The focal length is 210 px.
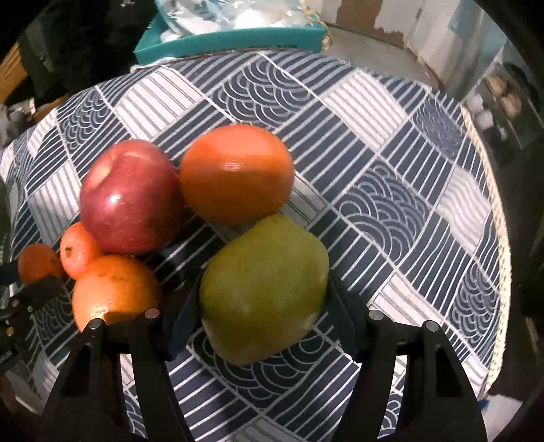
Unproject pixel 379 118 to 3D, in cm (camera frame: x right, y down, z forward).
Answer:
(11.6, -10.2, 16.8)

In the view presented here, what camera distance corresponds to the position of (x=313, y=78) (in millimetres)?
169

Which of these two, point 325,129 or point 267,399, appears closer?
point 267,399

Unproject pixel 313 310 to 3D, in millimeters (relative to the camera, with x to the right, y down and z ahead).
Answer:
(25, 44, 92)

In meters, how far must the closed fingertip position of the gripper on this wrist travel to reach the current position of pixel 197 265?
0.05

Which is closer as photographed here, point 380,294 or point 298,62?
point 380,294

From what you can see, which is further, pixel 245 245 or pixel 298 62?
pixel 298 62

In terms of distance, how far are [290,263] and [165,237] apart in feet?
0.24

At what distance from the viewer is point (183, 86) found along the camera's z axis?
164 millimetres

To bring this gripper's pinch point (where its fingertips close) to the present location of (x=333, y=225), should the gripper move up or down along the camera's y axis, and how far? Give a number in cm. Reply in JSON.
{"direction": "up", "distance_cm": 3.3}

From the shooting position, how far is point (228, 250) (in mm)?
99

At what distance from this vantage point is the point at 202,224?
145mm

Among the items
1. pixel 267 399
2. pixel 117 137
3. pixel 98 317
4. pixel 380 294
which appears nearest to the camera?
pixel 98 317

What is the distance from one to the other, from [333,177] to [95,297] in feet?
0.59

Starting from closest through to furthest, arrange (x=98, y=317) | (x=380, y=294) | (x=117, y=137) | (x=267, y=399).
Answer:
(x=98, y=317) < (x=267, y=399) < (x=380, y=294) < (x=117, y=137)

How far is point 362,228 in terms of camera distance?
0.15 metres

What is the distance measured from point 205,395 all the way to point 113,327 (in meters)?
0.09

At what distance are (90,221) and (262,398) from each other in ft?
0.52

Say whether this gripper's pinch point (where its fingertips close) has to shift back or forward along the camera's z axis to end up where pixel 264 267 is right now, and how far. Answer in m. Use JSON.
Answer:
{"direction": "back", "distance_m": 0.040}

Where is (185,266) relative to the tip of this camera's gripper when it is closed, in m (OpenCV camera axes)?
(-0.056, -0.004, 0.010)

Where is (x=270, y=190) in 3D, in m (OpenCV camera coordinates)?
(0.004, -0.015, 0.104)

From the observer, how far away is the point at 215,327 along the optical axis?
0.09 metres

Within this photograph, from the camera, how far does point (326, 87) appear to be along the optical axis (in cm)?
16.9

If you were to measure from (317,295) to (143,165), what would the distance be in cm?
10.8

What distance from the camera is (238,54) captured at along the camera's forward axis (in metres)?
0.16

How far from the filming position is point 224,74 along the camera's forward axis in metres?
0.17

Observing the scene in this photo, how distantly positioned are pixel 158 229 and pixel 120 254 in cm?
3.0
